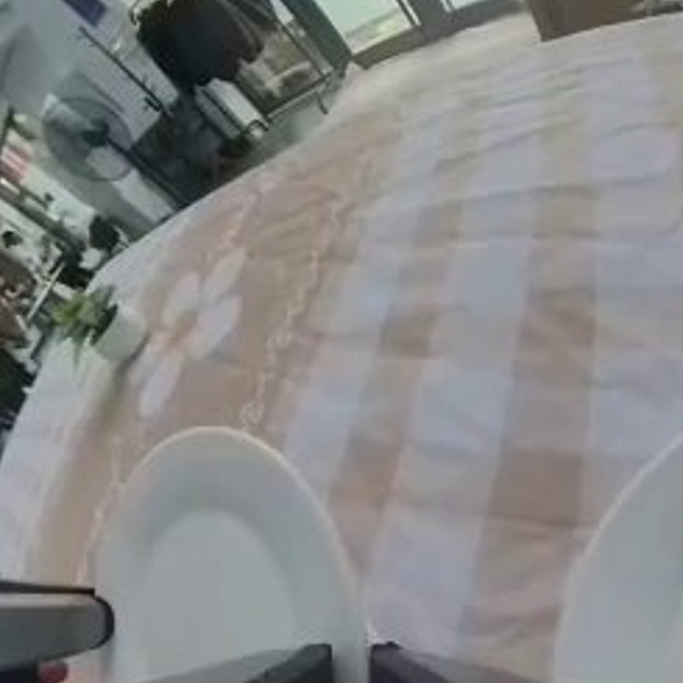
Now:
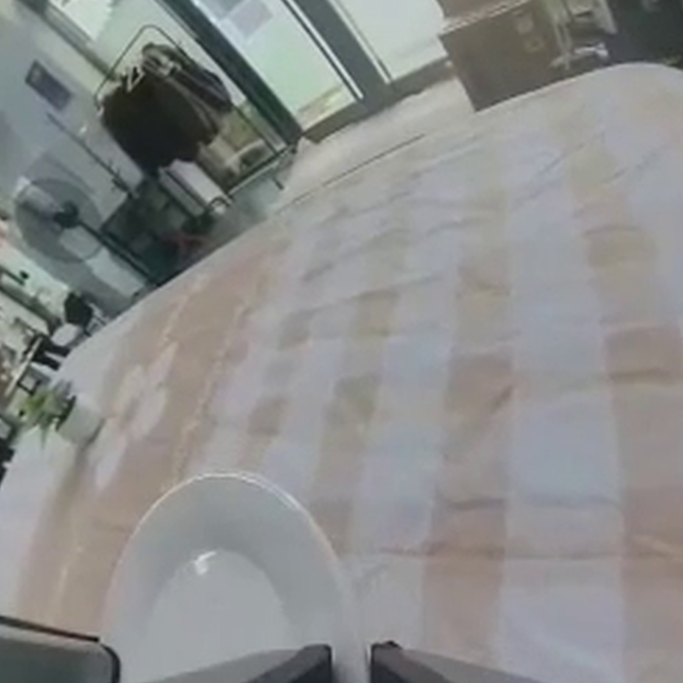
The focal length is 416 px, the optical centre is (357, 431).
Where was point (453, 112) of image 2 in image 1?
[522, 45]
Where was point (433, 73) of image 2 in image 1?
[498, 6]
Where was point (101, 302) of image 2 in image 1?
[128, 226]
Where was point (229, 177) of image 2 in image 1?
[270, 99]
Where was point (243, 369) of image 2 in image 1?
[358, 273]
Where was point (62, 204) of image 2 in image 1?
[92, 122]
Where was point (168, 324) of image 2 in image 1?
[231, 227]
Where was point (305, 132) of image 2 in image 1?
[354, 56]
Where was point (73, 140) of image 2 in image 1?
[106, 56]
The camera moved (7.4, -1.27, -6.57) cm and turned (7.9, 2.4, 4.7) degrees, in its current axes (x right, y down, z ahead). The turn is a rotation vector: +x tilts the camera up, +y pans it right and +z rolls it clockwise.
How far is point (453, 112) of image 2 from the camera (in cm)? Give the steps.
In image 1: (522, 45)
Lens distortion: too large to triangulate
Depth by eye ≈ 218.0 cm
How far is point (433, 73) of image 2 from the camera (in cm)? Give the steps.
In image 1: (498, 6)
Lens distortion: too large to triangulate
Depth by eye ≈ 251.5 cm
